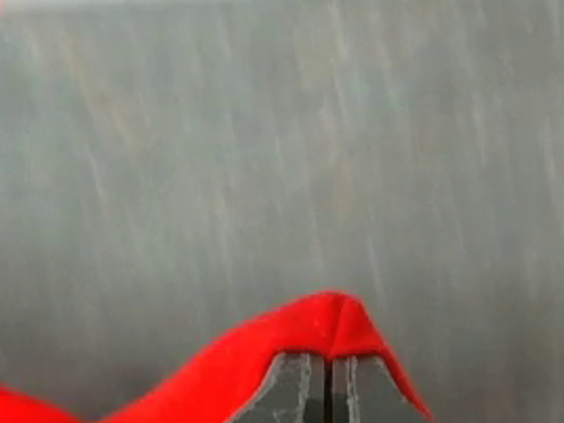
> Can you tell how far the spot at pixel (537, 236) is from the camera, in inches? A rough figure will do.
Roughly 16 in.
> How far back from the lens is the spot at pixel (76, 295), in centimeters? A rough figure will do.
It's roughly 49 cm from the lens.
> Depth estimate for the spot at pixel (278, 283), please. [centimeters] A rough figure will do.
I'd say 45 cm.
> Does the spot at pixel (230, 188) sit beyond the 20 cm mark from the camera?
Yes
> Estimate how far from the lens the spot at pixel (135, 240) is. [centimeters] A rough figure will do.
Its depth is about 49 cm.
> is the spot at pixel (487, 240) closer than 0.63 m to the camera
Yes
